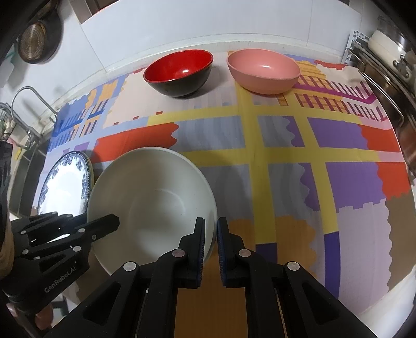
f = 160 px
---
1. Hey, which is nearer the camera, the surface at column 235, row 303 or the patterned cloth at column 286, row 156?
The surface at column 235, row 303.
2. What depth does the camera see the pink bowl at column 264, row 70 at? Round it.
Around 0.25 meters.
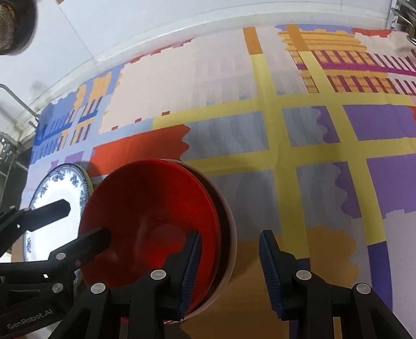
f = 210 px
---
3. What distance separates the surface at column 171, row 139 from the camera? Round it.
Around 0.27 meters.
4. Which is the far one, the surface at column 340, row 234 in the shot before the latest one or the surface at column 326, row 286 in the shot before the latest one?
The surface at column 340, row 234 in the shot before the latest one.
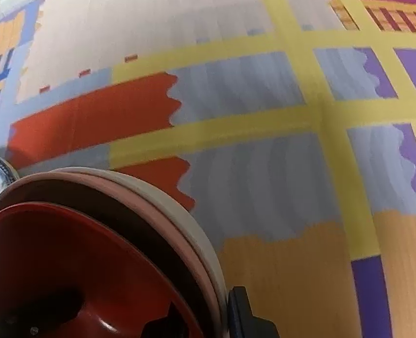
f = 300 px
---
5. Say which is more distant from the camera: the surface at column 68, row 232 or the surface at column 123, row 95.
The surface at column 123, row 95.
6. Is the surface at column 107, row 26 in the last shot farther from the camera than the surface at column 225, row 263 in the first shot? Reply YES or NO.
YES.
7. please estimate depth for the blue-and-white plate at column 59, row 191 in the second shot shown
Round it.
Around 0.28 meters.
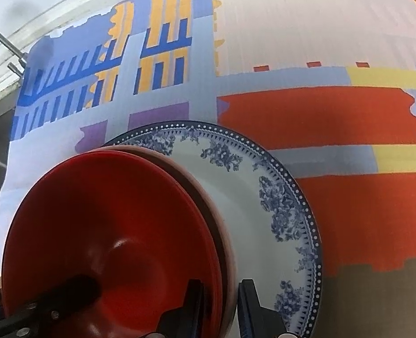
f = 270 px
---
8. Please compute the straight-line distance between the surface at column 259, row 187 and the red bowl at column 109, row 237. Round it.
Around 0.10 meters.
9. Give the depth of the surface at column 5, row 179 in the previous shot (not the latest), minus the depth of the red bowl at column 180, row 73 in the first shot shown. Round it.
-0.05 meters.
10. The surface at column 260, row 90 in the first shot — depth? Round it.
Around 0.22 meters.
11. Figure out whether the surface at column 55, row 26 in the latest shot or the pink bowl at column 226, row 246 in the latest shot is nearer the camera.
The pink bowl at column 226, row 246 in the latest shot.
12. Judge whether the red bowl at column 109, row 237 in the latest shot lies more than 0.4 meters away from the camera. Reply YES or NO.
NO.
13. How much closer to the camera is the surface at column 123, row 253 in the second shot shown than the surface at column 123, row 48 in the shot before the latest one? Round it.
0.11 meters.
